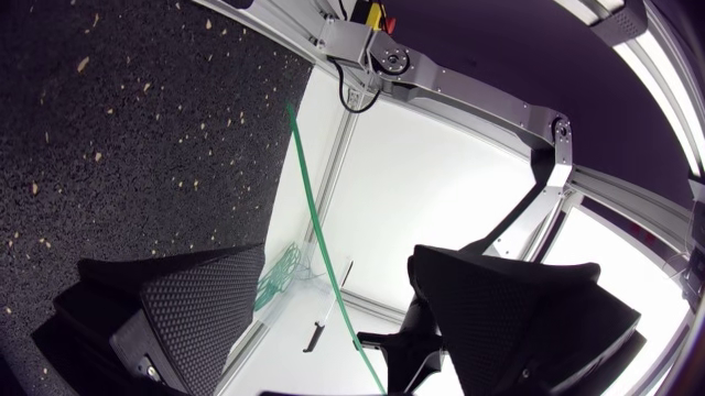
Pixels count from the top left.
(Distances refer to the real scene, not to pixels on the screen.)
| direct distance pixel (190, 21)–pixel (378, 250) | 0.821 m |
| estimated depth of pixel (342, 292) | 0.887 m |
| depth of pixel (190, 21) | 0.128 m |
